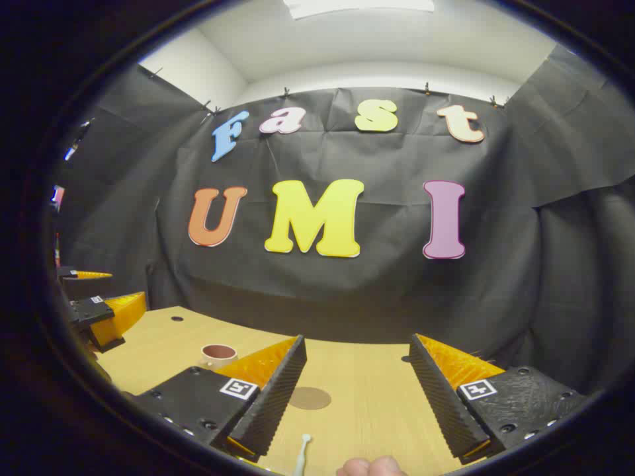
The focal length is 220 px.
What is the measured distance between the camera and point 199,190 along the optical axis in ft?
3.320

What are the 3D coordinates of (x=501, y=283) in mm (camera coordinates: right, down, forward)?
(617, 180, 500)

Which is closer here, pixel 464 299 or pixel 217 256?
pixel 464 299

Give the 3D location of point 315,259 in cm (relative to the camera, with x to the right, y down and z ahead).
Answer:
(-0.9, 8.3, 72.5)

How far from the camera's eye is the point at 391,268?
63.2 centimetres

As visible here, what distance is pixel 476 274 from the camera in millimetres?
546

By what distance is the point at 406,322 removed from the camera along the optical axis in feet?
1.975

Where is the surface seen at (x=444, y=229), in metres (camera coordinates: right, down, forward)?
(0.407, -0.033, 0.597)

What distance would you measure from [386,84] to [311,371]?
158.6 centimetres

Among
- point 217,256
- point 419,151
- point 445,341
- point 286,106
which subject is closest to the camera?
point 445,341

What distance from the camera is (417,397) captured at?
0.283 meters

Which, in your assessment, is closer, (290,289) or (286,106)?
(290,289)

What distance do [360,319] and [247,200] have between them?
71.3 centimetres

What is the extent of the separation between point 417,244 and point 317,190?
43.3cm

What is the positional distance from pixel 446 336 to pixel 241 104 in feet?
6.189

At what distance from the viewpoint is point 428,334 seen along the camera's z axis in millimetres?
573

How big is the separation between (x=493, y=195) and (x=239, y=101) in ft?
5.901

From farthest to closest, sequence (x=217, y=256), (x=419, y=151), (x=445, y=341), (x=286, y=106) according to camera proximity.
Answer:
(x=286, y=106) → (x=217, y=256) → (x=419, y=151) → (x=445, y=341)

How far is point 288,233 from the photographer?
0.787 m

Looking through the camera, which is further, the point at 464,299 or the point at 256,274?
the point at 256,274

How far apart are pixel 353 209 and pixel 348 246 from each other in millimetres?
148

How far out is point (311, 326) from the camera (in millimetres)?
685

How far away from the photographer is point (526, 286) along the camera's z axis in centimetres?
45.1
